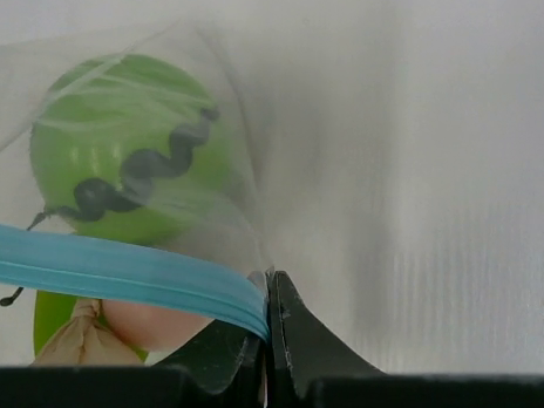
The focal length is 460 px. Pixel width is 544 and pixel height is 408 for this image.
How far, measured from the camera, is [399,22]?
0.694ft

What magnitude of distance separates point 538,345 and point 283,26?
0.614 ft

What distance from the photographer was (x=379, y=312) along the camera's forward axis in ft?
0.68

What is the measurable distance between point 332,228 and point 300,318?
12.0cm

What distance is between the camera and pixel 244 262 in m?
0.22

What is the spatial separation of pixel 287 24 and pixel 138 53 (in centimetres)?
9.0

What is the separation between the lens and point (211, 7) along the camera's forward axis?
251 millimetres

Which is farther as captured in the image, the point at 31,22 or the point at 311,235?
the point at 31,22

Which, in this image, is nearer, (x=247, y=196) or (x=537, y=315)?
(x=537, y=315)

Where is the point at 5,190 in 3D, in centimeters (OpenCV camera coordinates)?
(-17.6, -0.9, 30.5)

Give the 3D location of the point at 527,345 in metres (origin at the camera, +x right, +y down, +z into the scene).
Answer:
(0.105, 0.058, 0.184)

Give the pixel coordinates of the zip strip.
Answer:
(82, 267)

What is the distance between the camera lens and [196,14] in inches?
10.04

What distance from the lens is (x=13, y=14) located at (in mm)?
312

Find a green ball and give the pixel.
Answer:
(123, 150)

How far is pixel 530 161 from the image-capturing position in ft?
0.61

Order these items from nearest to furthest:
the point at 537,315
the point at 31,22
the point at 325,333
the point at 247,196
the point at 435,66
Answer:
1. the point at 325,333
2. the point at 537,315
3. the point at 435,66
4. the point at 247,196
5. the point at 31,22

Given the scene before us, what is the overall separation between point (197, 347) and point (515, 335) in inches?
6.10

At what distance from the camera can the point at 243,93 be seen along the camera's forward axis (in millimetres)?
241
